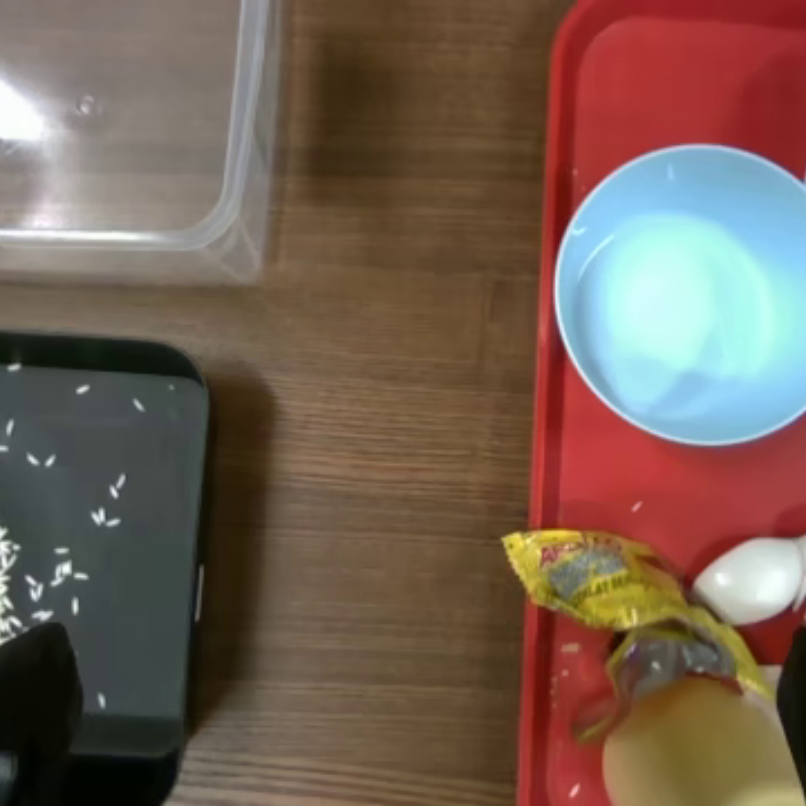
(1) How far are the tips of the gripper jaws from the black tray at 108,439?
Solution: 26.4 centimeters
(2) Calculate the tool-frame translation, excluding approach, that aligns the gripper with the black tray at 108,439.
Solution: left: 14.3 centimeters, down: 8.1 centimeters
